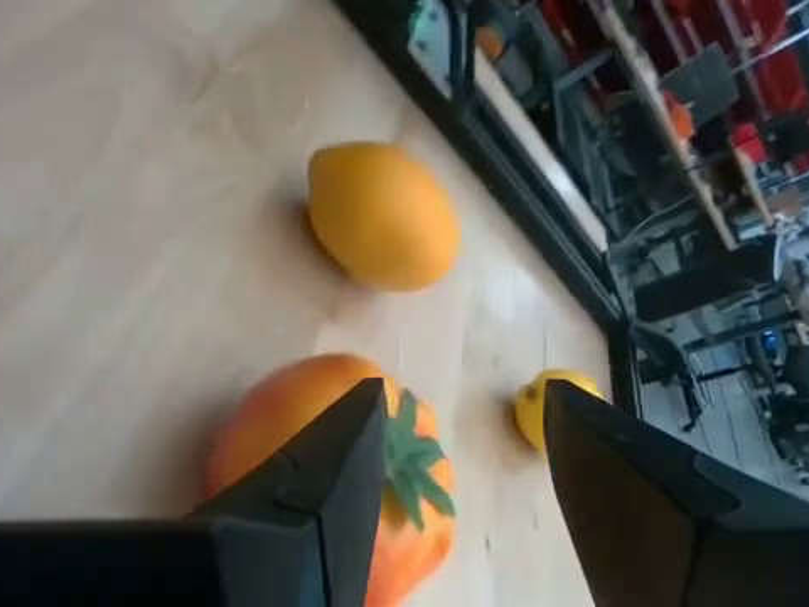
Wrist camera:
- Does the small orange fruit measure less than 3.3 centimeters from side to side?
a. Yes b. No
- b
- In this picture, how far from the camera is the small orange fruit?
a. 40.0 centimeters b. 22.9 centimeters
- b
